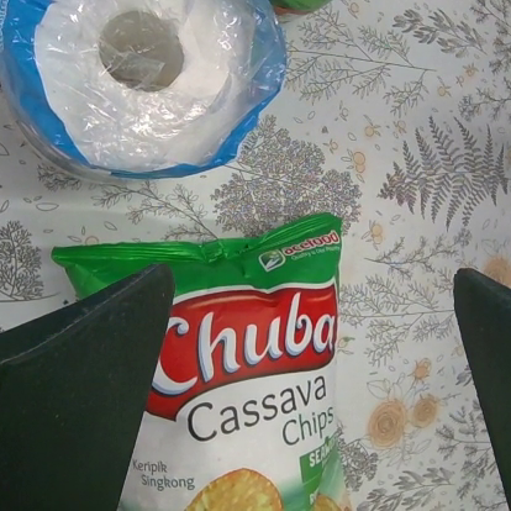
Q: Hey, is the wrapped paper roll at (135, 48) within 56 millimetres of your fingertips right now?
A: nope
